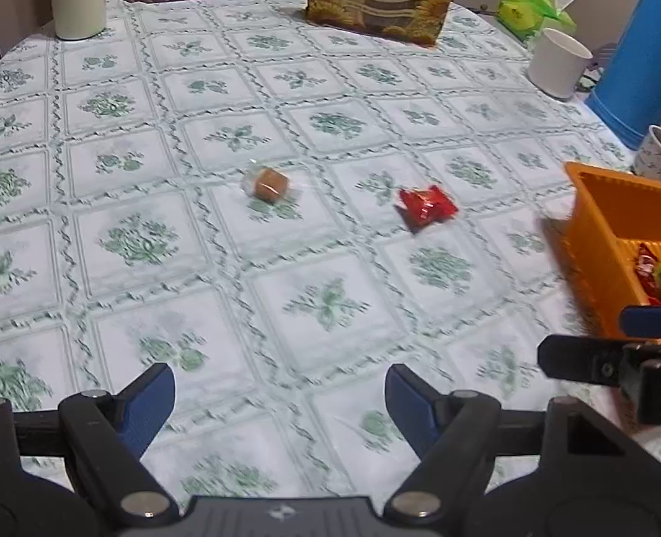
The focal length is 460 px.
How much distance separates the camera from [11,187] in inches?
11.57

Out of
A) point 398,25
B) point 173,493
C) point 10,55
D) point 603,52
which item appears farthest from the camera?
point 603,52

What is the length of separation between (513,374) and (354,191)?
7.34 inches

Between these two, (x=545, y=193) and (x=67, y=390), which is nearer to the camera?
(x=67, y=390)

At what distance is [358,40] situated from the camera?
1.819 feet

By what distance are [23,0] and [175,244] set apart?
4.216 feet

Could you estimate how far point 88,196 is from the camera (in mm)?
301

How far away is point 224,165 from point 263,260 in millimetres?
96

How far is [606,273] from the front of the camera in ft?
1.07

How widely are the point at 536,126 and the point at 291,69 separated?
1.011 feet

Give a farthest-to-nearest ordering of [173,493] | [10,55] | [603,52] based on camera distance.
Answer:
[603,52], [10,55], [173,493]

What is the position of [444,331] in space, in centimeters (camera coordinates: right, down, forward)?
(7.8, 4.2, 30.5)

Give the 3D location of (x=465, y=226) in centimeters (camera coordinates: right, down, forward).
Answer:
(11.2, -3.4, 37.2)

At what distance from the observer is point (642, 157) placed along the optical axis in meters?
0.50

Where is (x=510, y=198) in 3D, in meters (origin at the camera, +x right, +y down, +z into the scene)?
(0.172, -0.065, 0.414)

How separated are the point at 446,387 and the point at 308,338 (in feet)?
0.30

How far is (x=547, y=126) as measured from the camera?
1.740ft

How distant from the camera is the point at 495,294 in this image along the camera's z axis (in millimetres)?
335

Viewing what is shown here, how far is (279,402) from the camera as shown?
9.85 inches

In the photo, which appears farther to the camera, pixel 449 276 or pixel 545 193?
pixel 545 193

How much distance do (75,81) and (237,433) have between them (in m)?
0.38

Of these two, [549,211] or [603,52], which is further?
[603,52]

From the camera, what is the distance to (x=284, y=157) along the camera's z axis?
1.227ft
